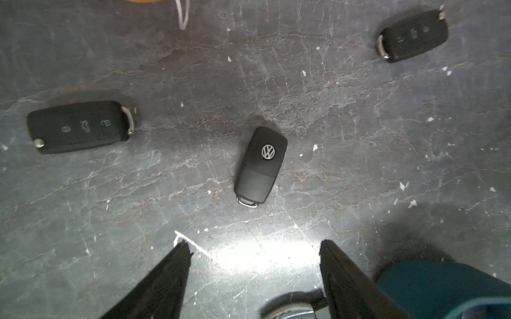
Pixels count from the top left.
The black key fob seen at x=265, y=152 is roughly 3 cm across.
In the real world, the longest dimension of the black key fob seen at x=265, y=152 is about 7 cm.
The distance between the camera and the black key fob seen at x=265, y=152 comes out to 16 cm.
